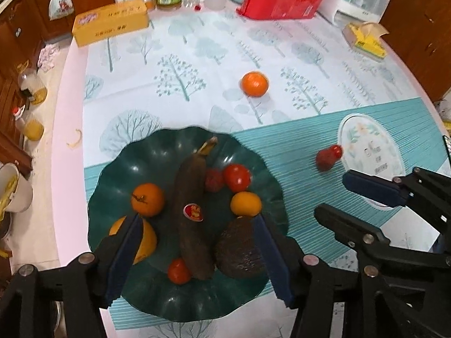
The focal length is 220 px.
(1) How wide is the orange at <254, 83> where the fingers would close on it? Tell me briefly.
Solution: The orange at <254, 83> measures 46 millimetres across.
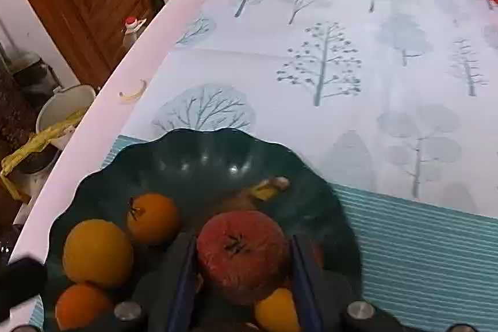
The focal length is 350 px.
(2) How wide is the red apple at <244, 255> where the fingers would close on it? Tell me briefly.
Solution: The red apple at <244, 255> measures 31 millimetres across.
